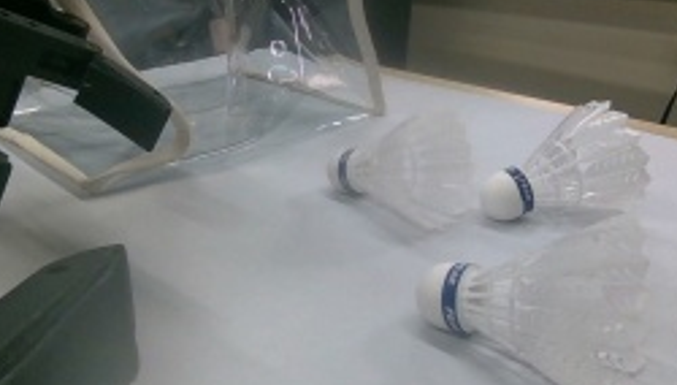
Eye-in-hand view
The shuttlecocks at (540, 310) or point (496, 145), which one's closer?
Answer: The shuttlecocks at (540, 310)
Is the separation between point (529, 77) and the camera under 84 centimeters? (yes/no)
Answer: No
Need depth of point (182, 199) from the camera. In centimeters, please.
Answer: 34.1 centimeters
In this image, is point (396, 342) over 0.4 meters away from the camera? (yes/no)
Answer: No
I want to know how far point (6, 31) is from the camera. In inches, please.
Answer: 9.1 inches
